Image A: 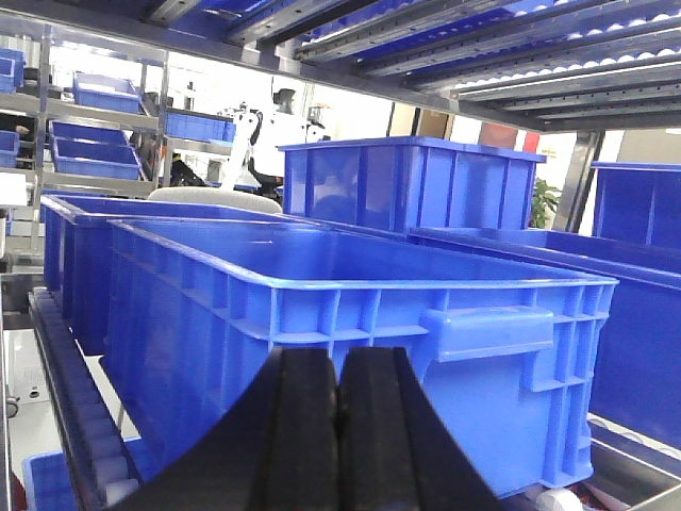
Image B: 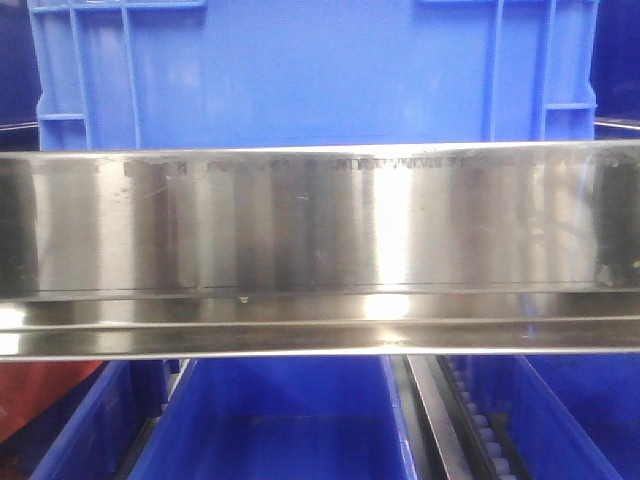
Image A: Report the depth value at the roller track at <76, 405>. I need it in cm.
51.6 centimeters

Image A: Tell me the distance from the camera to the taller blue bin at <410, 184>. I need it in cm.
83.7 centimeters

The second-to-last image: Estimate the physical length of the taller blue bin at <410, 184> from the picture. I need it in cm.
51.1 centimeters

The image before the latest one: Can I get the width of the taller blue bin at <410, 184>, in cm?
14.6 centimeters

